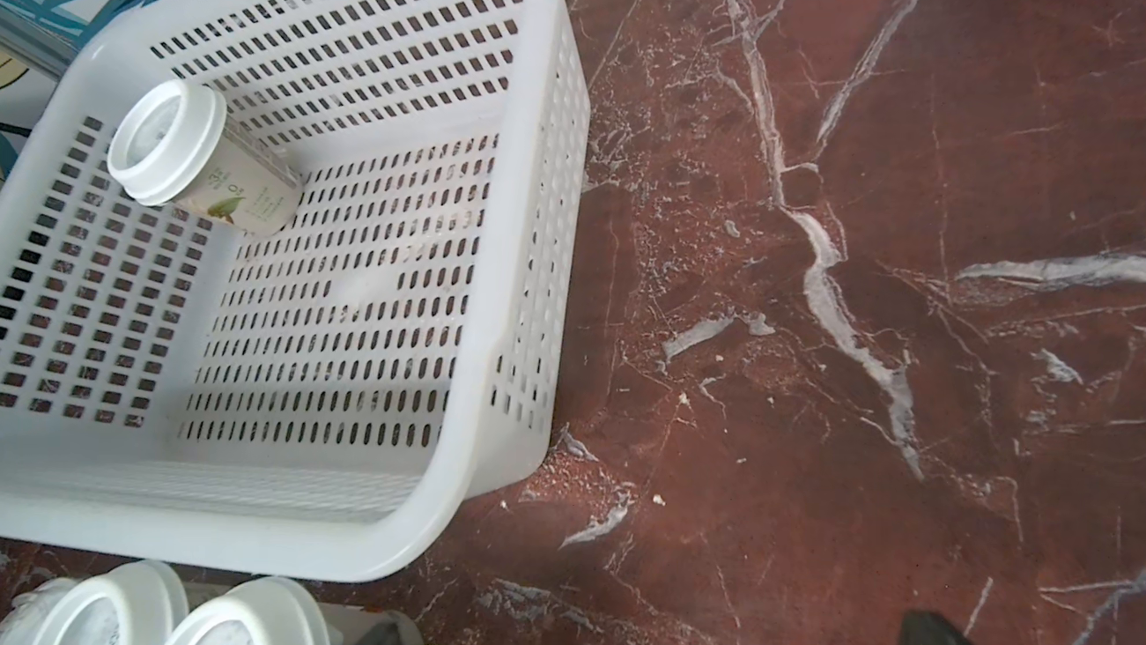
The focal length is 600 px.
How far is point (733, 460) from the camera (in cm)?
24.0
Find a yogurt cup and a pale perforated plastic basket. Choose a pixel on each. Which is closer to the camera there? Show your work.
Yogurt cup: at (183, 160), depth ≈ 32.7 cm
Pale perforated plastic basket: at (178, 391), depth ≈ 37.4 cm
Compare the depths: 32.7 < 37.4
Answer: yogurt cup
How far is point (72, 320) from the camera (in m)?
0.341
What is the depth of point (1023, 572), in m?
0.193
